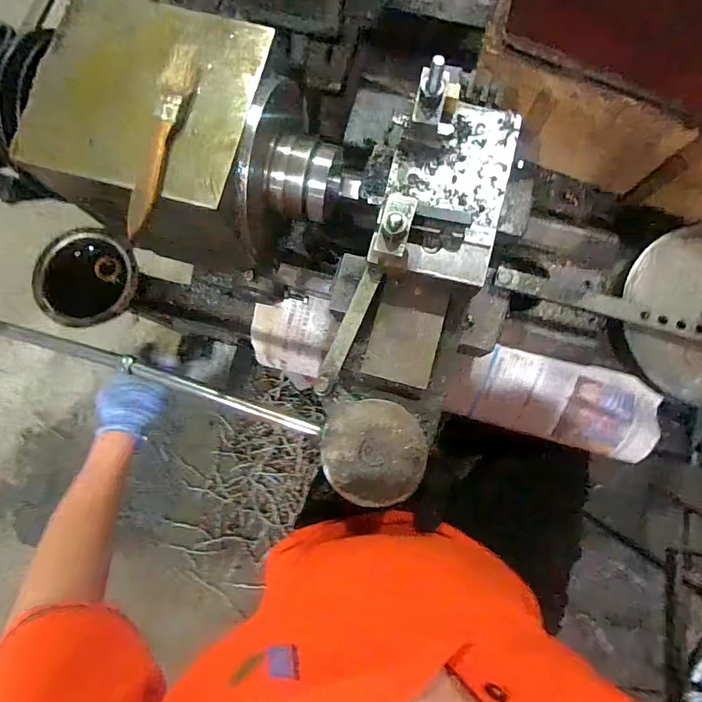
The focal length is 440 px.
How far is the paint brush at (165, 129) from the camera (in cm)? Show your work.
Opposite edges: (192, 45), (127, 239)
Physical span across the view ~ 15.1 cm
Apparent span = sqrt((192 - 127)**2 + (239 - 45)**2) = 205 px
Depth = focal length * physical span / apparent span = 440 * 15.1 / 205 = 32.4 cm
